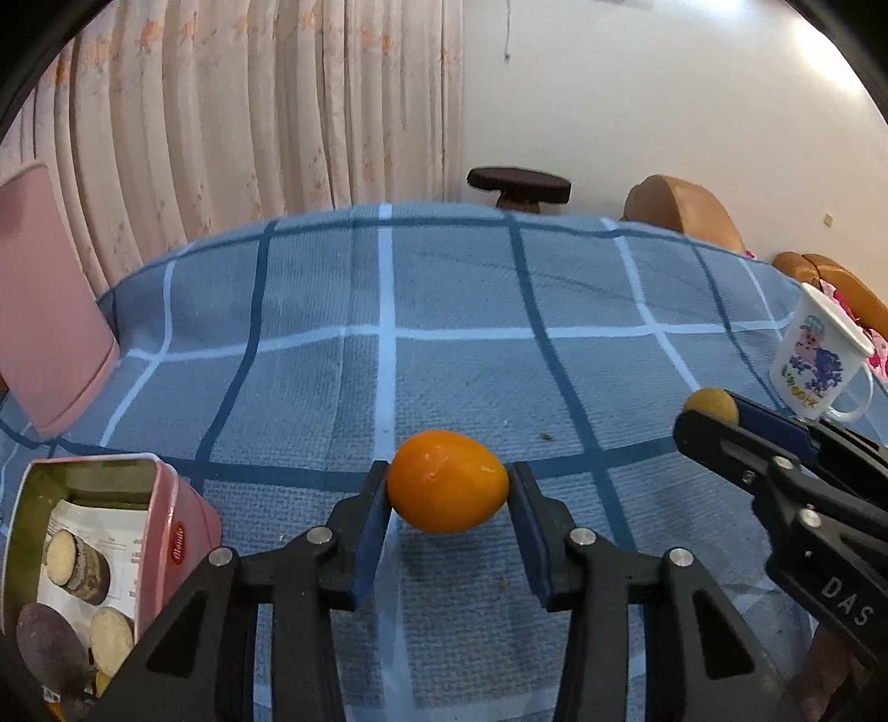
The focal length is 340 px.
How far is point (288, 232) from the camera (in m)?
0.244
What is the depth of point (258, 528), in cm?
12.8
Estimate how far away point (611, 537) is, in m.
0.130
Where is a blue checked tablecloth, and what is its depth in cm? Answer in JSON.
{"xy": [455, 300], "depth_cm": 24.0}
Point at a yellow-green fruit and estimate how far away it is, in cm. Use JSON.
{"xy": [710, 404], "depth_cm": 10.6}
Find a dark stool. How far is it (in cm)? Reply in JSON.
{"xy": [519, 185], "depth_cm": 162.5}
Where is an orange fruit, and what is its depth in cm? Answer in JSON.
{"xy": [447, 489], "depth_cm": 9.7}
